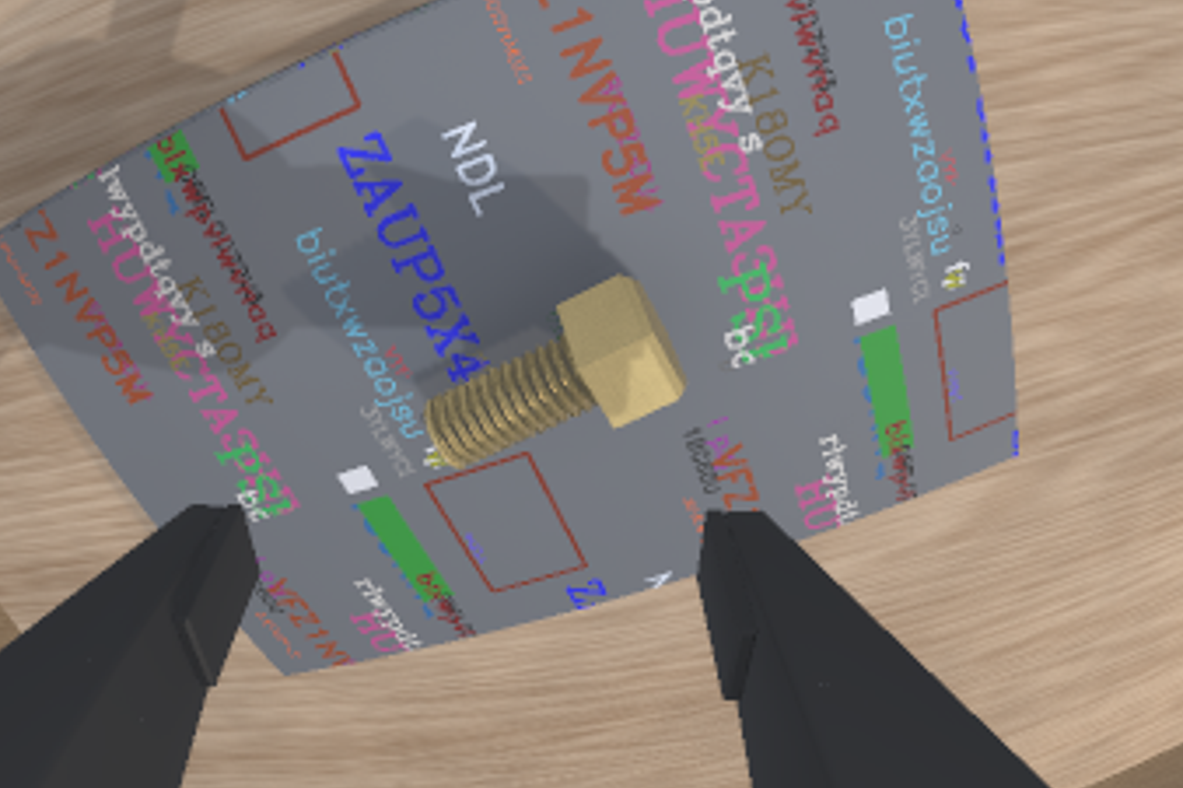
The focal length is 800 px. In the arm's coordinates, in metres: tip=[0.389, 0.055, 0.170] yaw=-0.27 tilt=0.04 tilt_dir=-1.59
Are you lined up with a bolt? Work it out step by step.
Bolt: pixel (554, 386)
Going straight down, the gripper lands at: (495, 301)
Error right in the picture ~ 0.012 m
Error up in the picture ~ -0.008 m
Picture right, in the arm's axes = (cos(yaw), sin(yaw)) = (cos(-0.27), sin(-0.27)) = (0.964, -0.267)
Picture up, in the arm's axes = (-sin(yaw), cos(yaw)) = (0.267, 0.964)
Move = error right * picture right + error up * picture up = 0.012 * (0.964, -0.267) + (-0.008) * (0.267, 0.964) = (0.009, -0.011) m
Goal = tip + move = (0.389, 0.055) + (0.009, -0.011) = (0.398, 0.044) m
Distance to move = sqrt(0.009**2 + (-0.011)**2) = 0.014 m
Lined up (within 0.02 m)? 0.014 < 0.02, so yes
